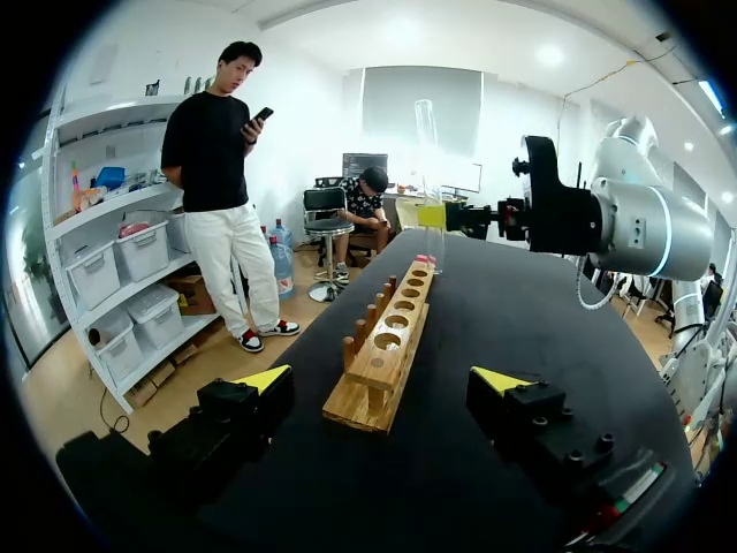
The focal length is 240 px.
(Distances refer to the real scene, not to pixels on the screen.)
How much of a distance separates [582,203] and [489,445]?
24.5 centimetres

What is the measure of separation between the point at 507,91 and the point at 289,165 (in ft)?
8.94

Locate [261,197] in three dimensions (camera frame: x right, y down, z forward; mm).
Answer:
(-1121, -800, 2020)

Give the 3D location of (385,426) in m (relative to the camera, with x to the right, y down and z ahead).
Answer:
(0.005, 0.135, 0.198)

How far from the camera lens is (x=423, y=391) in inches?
9.92

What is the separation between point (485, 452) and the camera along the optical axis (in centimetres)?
17.5

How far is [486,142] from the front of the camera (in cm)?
233.8

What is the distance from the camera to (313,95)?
2.09 m

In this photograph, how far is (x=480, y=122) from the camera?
2247 millimetres

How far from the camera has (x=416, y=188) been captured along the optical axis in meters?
2.55

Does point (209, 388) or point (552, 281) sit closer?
point (209, 388)

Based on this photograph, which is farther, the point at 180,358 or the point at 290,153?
the point at 290,153

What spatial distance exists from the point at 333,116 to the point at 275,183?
4.152 feet

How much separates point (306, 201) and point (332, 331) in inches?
61.71

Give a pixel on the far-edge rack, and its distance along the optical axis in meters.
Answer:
(386, 357), 0.186 meters

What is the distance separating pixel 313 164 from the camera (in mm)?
2554

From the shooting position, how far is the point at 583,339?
0.33 metres

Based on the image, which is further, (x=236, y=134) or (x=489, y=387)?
(x=236, y=134)
